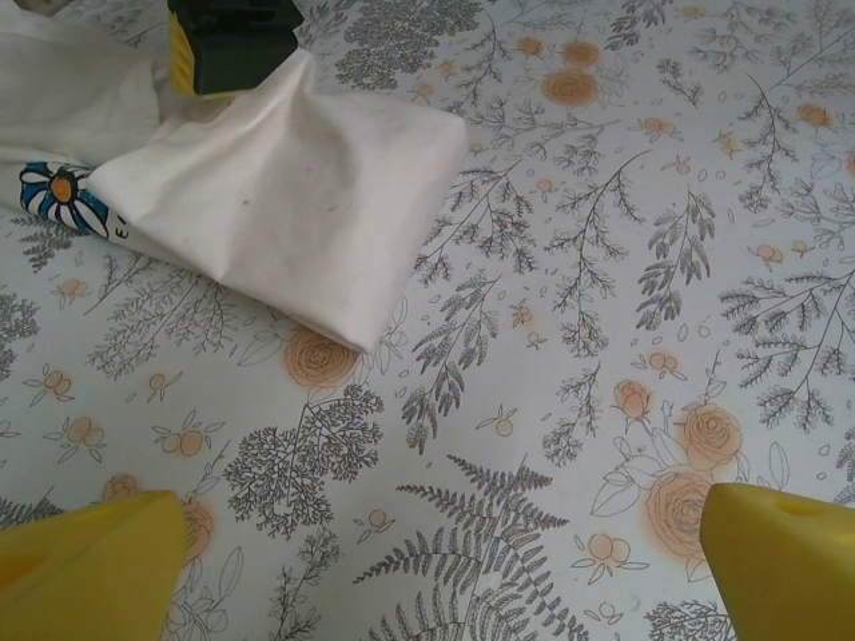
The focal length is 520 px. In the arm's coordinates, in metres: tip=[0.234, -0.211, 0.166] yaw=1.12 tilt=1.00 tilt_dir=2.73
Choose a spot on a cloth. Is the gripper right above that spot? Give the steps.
Cloth: pixel (289, 192)
Going straight down, the gripper lands at: (464, 583)
Offset right in the image ≈ -0.087 m
Offset up in the image ≈ 0.188 m
Image right, in the arm's axes = (cos(yaw), sin(yaw)) = (cos(1.12), sin(1.12)) = (0.436, 0.900)
Image up, in the arm's axes = (-sin(yaw), cos(yaw)) = (-0.900, 0.436)
Move = offset right × image right + offset up × image up = -0.087 × (0.436, 0.900) + 0.188 × (-0.900, 0.436) = (-0.207, 0.004) m
New position = tip + move = (0.234, -0.211) + (-0.207, 0.004) = (0.027, -0.207) m
Distance to move = √((-0.207)² + 0.004²) = 0.207 m
Lined up (within 0.02 m)? 0.207 ≥ 0.02, so no
